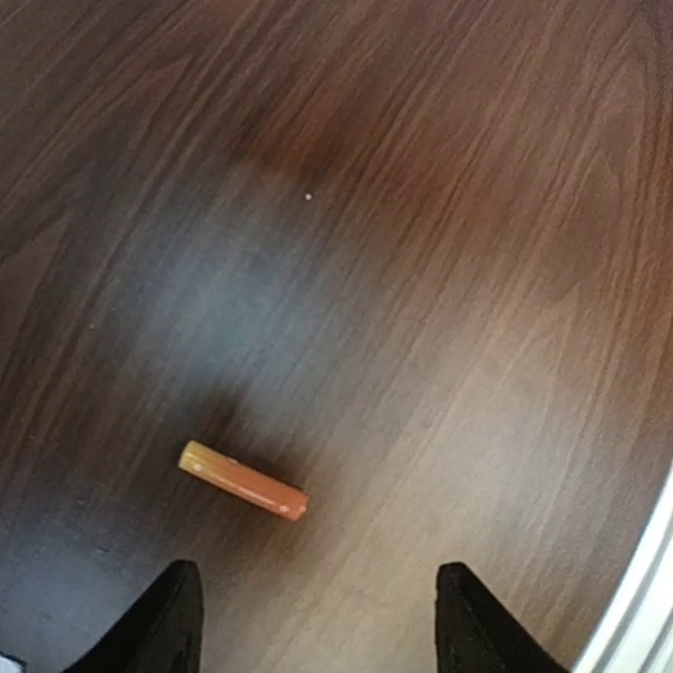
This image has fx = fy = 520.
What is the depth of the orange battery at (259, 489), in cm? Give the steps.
Real size: about 4.4 cm
Edges: (181, 453), (304, 510)
Apparent size = sqrt((304 - 181)^2 + (510 - 453)^2) = 136 px
Depth = focal length * real size / apparent size = 520 * 4.4 / 136 = 16.8 cm
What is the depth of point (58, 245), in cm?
17.4
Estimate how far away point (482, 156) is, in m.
0.198
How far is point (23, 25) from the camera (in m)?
0.188
